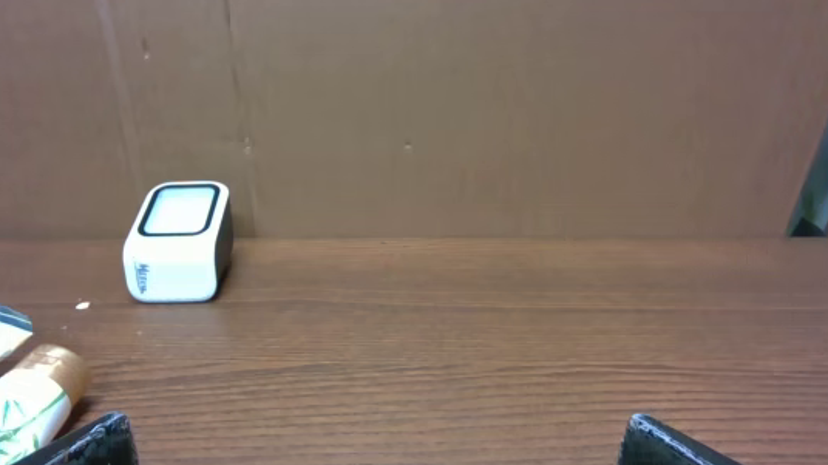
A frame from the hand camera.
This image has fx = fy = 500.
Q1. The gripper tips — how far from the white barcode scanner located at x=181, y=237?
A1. 443 mm

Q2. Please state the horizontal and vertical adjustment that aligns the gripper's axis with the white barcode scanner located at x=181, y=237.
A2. 192 mm to the left / 115 mm down

